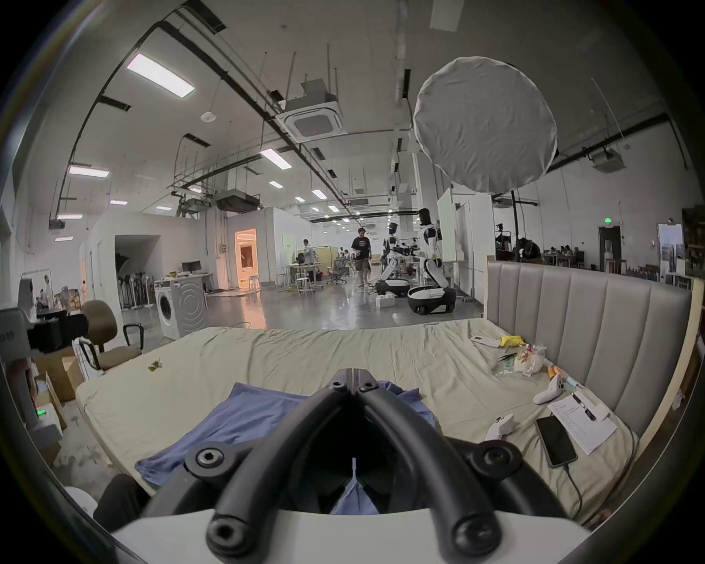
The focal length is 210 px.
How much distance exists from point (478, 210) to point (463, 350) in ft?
9.153

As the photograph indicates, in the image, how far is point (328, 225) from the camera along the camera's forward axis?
303.33 inches

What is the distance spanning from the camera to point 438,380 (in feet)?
1.996

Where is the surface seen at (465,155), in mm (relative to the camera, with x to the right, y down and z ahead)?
(662, -747, 961)

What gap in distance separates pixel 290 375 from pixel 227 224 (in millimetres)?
8574

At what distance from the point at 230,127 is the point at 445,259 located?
22.708 feet

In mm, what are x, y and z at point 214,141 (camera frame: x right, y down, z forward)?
(-4540, -4609, 4793)

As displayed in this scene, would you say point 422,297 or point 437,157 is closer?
point 437,157

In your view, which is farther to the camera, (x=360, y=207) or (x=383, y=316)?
(x=360, y=207)

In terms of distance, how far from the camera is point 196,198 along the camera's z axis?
593.3 centimetres

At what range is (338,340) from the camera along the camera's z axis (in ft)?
3.408

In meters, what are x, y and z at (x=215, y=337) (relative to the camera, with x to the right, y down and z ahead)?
(-0.876, 0.354, 1.117)

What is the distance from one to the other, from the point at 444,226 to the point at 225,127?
6711mm

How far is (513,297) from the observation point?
2.591ft

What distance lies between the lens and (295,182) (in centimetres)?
757.4

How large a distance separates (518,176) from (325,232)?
23.792ft

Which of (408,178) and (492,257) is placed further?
(408,178)

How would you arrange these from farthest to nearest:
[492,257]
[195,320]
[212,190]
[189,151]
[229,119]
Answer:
[212,190]
[189,151]
[229,119]
[195,320]
[492,257]

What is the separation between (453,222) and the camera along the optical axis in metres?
3.667

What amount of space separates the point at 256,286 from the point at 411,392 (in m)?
7.597

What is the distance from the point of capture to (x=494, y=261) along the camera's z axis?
0.994m

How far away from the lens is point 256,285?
721.9 centimetres

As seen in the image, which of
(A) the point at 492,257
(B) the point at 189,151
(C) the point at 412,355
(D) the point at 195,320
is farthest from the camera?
(B) the point at 189,151
